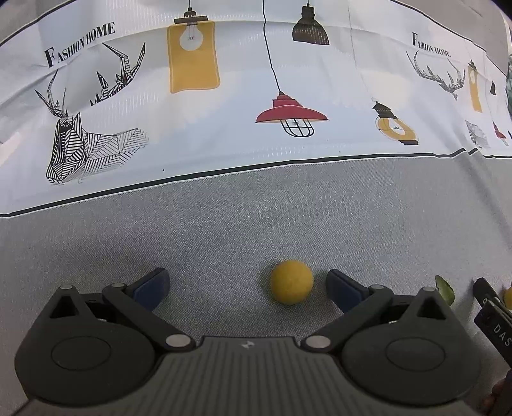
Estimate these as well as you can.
Q: Quick one: is the small round yellow fruit at (x=292, y=277) under 0.04 m wide? Write 1 for yes and 0 for no.
A: 1
Q: How far off is the small green leaf at (x=443, y=286) from whoever took this picture? No need to be exact.
A: About 0.14 m from the camera.
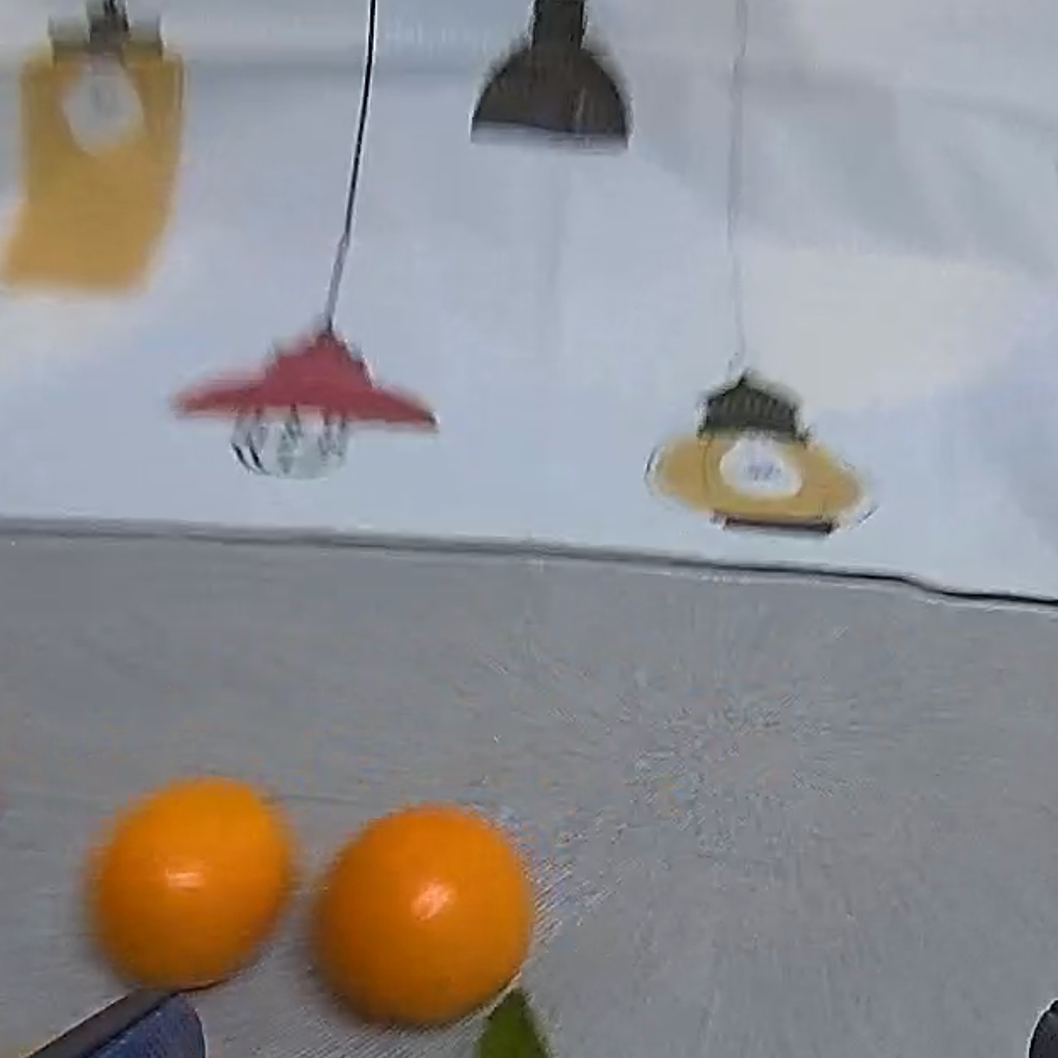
Q: Quick one: is the orange at (x=427, y=912) under 0.07 m wide? Write 1 for yes and 0 for no.
A: 1
Q: How far off is the orange at (x=427, y=912) from whoever took this picture? No need to be exact.
A: About 0.21 m from the camera.
